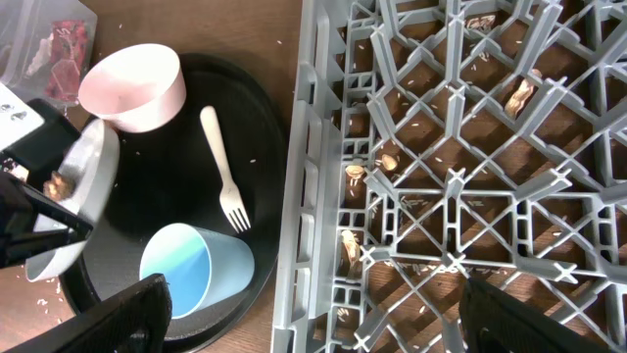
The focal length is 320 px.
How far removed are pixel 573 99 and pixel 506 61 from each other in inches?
2.29

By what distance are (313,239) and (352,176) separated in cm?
8.6

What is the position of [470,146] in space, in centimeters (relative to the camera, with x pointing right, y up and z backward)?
(13.2, 2.4, -26.1)

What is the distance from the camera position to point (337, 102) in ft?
1.001

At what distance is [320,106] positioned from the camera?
0.263 meters

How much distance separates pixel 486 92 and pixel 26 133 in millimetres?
358

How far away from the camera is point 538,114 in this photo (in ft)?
0.706

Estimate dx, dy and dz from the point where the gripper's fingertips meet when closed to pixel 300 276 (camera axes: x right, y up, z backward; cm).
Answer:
(-0.7, -3.8, -13.7)

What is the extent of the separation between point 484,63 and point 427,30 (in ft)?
0.206

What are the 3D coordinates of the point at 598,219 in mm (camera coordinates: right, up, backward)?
(204, -30, -224)

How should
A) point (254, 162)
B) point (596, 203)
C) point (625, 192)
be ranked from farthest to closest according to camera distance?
point (254, 162) → point (596, 203) → point (625, 192)

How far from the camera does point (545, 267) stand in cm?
18.2

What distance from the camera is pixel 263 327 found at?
0.321 m

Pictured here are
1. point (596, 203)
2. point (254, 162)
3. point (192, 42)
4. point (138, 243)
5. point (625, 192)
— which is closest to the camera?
point (625, 192)

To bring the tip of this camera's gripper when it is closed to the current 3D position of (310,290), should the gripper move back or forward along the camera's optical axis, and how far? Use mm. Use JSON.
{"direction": "forward", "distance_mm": 150}

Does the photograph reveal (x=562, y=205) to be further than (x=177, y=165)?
No

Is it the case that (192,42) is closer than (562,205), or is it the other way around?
(562,205)

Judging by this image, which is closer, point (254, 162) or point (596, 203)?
point (596, 203)

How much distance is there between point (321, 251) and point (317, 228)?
0.024m

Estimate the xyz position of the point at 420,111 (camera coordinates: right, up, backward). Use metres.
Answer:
(0.104, 0.061, -0.300)

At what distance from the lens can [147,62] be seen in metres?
0.397

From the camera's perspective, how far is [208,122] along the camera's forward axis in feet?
1.252

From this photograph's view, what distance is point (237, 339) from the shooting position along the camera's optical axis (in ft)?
1.075

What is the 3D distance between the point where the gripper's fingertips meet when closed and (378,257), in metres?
0.169

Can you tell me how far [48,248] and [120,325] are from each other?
263mm

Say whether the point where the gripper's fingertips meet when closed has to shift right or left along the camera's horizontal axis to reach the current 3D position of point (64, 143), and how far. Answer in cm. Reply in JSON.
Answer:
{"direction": "left", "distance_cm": 18.1}

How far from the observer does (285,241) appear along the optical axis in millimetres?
220
